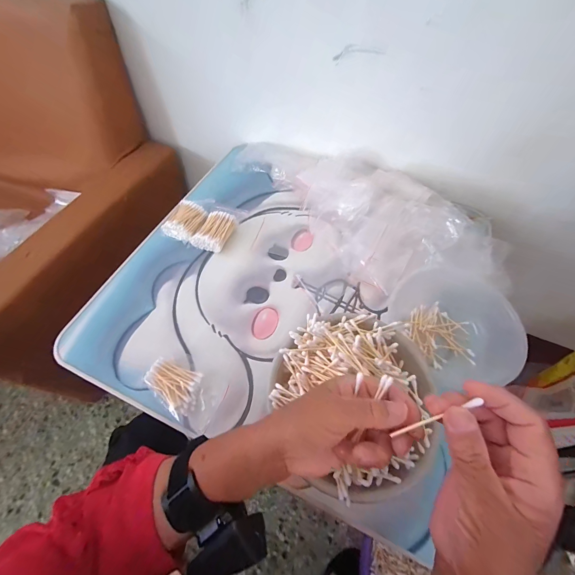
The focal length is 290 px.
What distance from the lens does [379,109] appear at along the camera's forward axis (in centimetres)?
82.6

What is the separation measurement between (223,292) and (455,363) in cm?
35.8

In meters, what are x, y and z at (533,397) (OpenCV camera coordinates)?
(0.564, 0.251, 0.685)

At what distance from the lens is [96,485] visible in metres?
0.267

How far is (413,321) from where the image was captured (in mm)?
438

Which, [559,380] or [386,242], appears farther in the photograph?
[559,380]

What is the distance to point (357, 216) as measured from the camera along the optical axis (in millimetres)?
503

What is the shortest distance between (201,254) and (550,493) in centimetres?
47.9

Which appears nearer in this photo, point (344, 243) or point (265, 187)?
point (344, 243)

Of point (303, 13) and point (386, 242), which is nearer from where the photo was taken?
point (386, 242)

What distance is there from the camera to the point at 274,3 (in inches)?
26.22

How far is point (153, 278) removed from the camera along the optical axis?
1.565ft

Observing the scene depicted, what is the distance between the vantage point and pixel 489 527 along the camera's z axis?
17.7cm

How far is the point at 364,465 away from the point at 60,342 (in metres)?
0.448

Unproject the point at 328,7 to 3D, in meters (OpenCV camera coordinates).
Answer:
(0.102, -0.700, 0.685)

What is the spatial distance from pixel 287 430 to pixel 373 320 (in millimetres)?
194

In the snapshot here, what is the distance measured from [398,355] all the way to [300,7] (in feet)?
2.784

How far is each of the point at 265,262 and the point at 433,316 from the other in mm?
281

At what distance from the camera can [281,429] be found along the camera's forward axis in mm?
229

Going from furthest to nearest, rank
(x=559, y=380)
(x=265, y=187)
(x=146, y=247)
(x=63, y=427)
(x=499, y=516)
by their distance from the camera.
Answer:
(x=63, y=427) > (x=559, y=380) > (x=265, y=187) > (x=146, y=247) > (x=499, y=516)

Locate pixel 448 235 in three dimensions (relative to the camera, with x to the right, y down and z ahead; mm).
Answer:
(267, -87, 479)

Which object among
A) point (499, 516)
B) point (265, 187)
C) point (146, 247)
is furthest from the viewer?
point (265, 187)

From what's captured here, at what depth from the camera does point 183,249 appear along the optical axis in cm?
49.4
